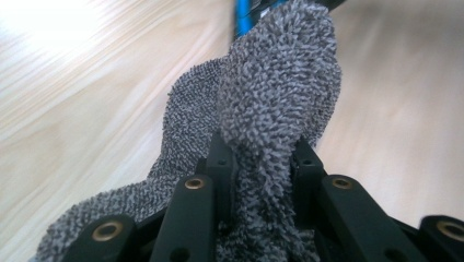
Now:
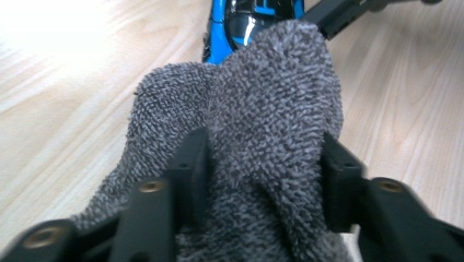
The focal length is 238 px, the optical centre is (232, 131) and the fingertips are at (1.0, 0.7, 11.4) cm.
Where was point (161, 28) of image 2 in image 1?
[192, 23]
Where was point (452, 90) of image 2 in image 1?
[436, 71]
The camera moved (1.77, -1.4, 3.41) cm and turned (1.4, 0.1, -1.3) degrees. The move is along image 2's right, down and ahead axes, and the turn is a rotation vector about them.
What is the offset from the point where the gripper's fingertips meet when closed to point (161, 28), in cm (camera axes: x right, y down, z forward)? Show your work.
In image 1: (192, 23)
Lens distortion: small
Without the rotation = (192, 23) rotated by (-1.4, -0.1, 1.3) degrees = (194, 29)
Shift in x = 194 - 161 = 33 px
Pixels from centre = 194 - 232 = -38 px
Depth = (focal length * move right - pixels from centre * move ahead) / shift = (238 * 1.77 - (-38) * 3.41) / 33 = (421.26 - (-129.58)) / 33 = 550.84 / 33 = 16.7 cm
Right of the camera = (x - centre x) * depth / focal length = (161 - 232) * 16.7 / 238 = -5.0 cm
Down from the camera = (y - centre y) * depth / focal length = (28 - 131) * 16.7 / 238 = -7.2 cm
From the fingertips = (right, down, depth) - fingertips = (-5.0, -7.2, 16.7) - (1.0, 0.7, 11.4) = (-6.0, -7.9, 5.3) cm
Between the fingers? no
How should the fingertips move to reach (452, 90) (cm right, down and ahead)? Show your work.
In image 1: (436, 71)
Lens distortion: small, but there's too little parallax to triangulate reliably
Depth by eye ~ 18.7 cm
Right of the camera ~ 17.5 cm
Down from the camera ~ -3.3 cm
From the fingertips = (right, down, depth) - fingertips = (17.5, -3.3, 18.7) - (1.0, 0.7, 11.4) = (16.5, -4.0, 7.3) cm
Between the fingers? no
